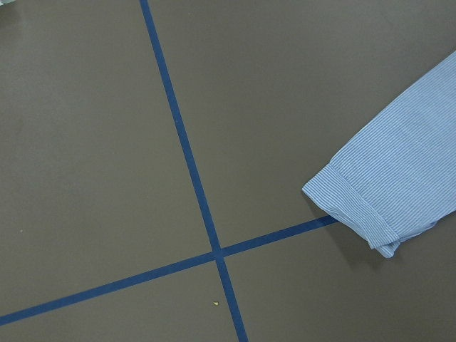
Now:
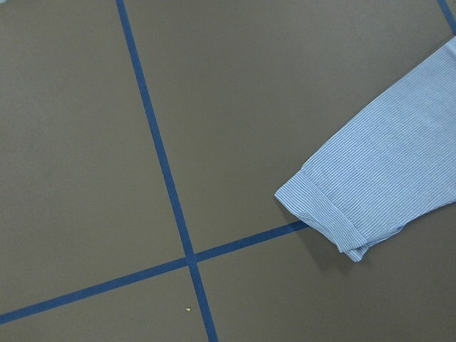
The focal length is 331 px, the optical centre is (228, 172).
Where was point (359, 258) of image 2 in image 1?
[391, 255]
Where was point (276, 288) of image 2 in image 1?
[304, 284]
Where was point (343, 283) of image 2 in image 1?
[373, 279]
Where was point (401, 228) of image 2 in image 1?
[434, 223]
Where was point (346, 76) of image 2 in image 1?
[377, 65]
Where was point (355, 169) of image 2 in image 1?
[386, 163]
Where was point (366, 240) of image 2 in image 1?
[398, 236]
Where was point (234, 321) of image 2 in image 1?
[262, 316]
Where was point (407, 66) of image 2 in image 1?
[442, 53]
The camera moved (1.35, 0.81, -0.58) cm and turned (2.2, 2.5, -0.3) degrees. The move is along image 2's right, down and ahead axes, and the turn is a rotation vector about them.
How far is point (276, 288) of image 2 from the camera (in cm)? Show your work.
In image 1: (304, 284)
Lens distortion: small
Without the rotation = (304, 284) rotated by (-2.2, -2.5, 0.3) degrees = (289, 298)
Shift in x = 289 − 276 = 13 px
Pixels from centre = 289 − 228 = 61 px
Depth = (focal length × move right − pixels from centre × move ahead) ÷ shift = (331 × 1.35 − 61 × (-0.58)) ÷ 13 = (446.85 − (-35.38)) ÷ 13 = 482.23 ÷ 13 = 37.1 cm
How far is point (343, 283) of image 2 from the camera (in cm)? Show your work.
In image 1: (373, 279)
Lens distortion: small
Without the rotation = (373, 279) rotated by (-2.2, -2.5, 0.3) degrees = (357, 292)
Shift in x = 357 − 343 = 14 px
Pixels from centre = 357 − 228 = 129 px
Depth = (focal length × move right − pixels from centre × move ahead) ÷ shift = (331 × 1.35 − 129 × (-0.58)) ÷ 14 = (446.85 − (-74.82)) ÷ 14 = 521.67 ÷ 14 = 37.3 cm
